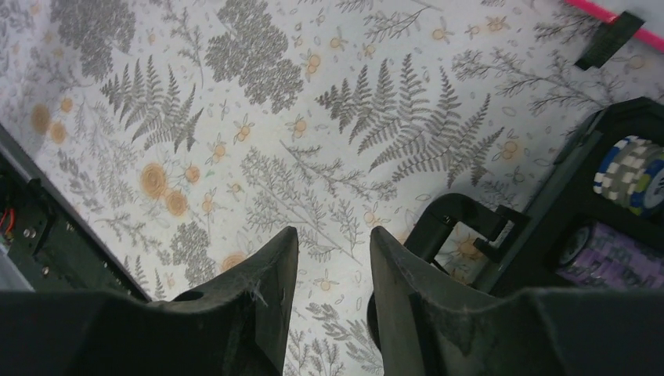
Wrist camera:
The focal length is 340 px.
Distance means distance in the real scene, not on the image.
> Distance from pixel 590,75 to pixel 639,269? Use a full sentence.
A straight line from pixel 639,269 to pixel 590,75 would be 13.8 centimetres long.
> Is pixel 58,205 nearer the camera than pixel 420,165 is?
nope
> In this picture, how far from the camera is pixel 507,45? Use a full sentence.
The range from the camera to pixel 507,45 is 25.5 centimetres.
